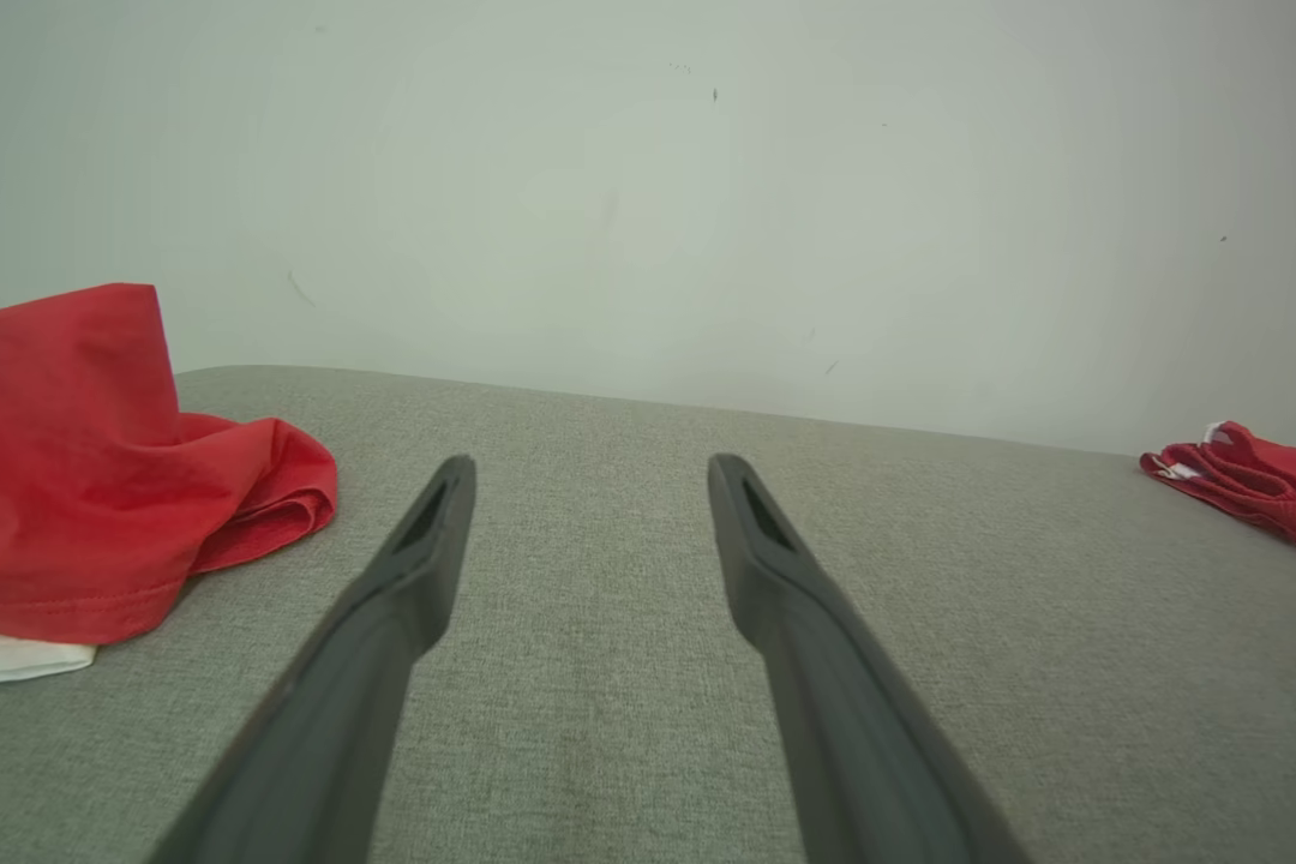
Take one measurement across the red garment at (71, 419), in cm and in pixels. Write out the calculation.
Actual size: about 12.5 cm
Edge pixels: (65, 294), (82, 643)
Apparent size = sqrt((82 - 65)^2 + (643 - 294)^2) = 349 px
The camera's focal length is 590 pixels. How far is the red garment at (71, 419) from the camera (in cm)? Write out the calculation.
Depth = focal length * actual size / apparent size = 590 * 12.5 / 349 = 21.1 cm
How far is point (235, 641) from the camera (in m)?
0.209
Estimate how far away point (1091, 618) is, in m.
0.260
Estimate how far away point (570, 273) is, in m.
0.556
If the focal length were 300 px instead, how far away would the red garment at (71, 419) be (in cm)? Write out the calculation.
Depth = focal length * actual size / apparent size = 300 * 12.5 / 349 = 10.7 cm
